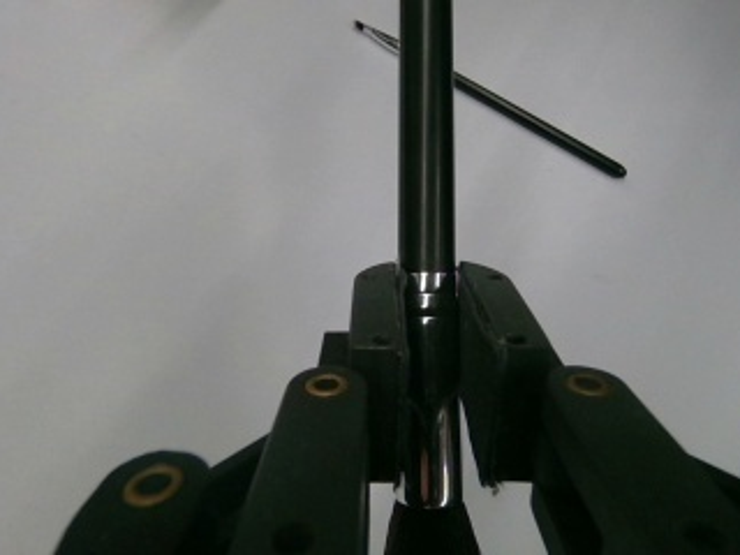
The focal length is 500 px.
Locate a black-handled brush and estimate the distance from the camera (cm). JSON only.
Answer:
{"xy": [424, 139], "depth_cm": 9.0}

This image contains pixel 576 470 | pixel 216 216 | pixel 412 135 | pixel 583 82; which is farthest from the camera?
pixel 583 82

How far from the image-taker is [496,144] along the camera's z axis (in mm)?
226

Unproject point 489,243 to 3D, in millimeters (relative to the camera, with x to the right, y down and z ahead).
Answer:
(50, -14, 208)

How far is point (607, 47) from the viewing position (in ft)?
0.801

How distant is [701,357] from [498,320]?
0.524 feet

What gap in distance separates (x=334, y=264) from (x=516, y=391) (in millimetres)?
144

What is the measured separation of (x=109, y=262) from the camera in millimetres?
209

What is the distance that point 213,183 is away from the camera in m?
0.222

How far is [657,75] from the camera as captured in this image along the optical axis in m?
0.237

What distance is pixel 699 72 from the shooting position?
23.7 centimetres

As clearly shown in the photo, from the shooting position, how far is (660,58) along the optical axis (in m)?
0.241

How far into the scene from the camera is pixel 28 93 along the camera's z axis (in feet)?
0.794

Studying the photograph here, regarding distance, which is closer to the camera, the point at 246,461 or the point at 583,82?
the point at 246,461

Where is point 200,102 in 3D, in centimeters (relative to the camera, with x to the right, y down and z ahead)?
(-8.0, -8.3, 23.8)

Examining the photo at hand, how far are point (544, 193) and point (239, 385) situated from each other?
14.9cm

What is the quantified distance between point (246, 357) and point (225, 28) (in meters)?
0.170
